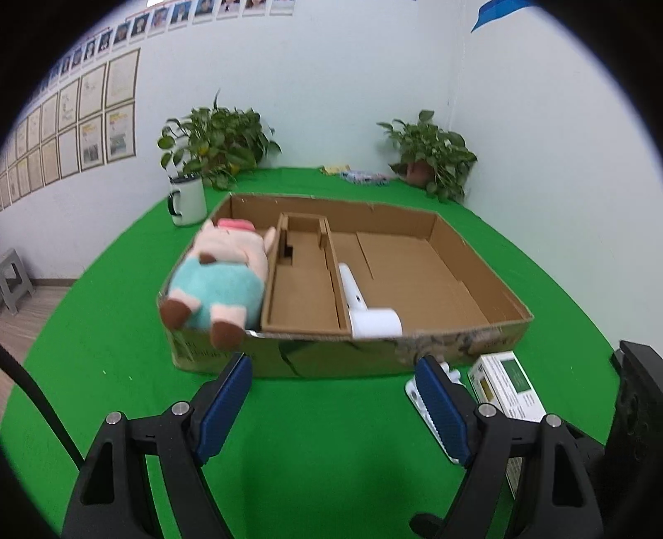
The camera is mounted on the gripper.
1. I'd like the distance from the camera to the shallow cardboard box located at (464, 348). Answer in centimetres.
Close to 24.1 centimetres.
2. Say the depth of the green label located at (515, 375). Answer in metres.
I'd estimate 0.214 metres.
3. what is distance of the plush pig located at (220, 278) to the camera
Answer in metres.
Maybe 0.197 metres.
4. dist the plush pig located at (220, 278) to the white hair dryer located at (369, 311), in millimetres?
Just about 142 millimetres.
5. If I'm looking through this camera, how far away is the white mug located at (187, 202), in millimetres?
That's 452 millimetres.
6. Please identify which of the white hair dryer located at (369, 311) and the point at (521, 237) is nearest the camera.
The white hair dryer located at (369, 311) is closer.
